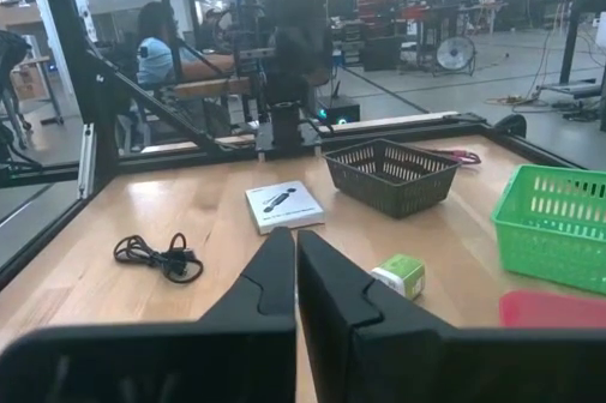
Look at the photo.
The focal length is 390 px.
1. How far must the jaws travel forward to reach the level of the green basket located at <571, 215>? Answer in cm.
28.1 cm
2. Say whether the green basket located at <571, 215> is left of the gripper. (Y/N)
N
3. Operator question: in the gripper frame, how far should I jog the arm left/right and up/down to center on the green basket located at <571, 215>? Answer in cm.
right 31.4 cm / down 11.8 cm
